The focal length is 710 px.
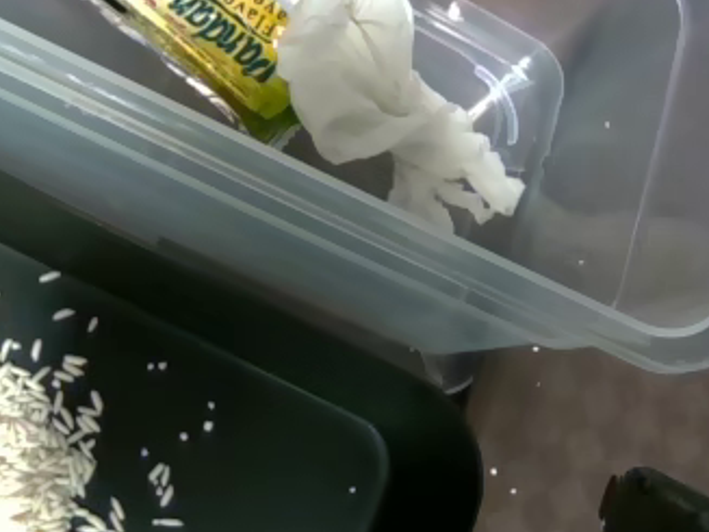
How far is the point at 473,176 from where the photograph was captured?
23.4 centimetres

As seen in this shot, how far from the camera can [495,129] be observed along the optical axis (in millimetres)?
256

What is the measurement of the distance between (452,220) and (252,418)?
0.09 meters

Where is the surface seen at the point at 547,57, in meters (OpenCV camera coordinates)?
(0.070, -0.076, 0.267)

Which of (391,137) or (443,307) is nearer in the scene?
(443,307)

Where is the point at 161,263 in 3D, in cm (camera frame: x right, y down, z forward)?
(-5.4, -0.1, 19.0)

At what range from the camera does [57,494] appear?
188 millimetres

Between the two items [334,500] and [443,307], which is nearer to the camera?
[443,307]

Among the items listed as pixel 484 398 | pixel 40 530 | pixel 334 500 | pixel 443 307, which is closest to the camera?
pixel 443 307

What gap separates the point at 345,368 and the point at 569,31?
144 millimetres

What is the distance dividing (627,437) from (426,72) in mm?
145

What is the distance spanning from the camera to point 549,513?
23.9 centimetres

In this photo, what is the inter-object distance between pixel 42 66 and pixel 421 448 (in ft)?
0.49

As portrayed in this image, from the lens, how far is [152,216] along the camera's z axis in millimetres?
170

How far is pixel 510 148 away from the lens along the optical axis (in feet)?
0.84

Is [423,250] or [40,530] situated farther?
[40,530]

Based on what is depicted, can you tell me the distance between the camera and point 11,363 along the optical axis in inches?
7.53

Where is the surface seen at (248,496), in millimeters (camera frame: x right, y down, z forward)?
(-32, 68, 207)

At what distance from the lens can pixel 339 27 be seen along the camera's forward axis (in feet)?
0.63

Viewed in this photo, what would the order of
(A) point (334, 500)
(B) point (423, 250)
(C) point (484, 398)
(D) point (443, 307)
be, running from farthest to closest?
(C) point (484, 398), (A) point (334, 500), (D) point (443, 307), (B) point (423, 250)

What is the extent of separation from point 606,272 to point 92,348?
14.4 centimetres

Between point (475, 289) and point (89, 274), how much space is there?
118mm

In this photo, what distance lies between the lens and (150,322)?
208 millimetres
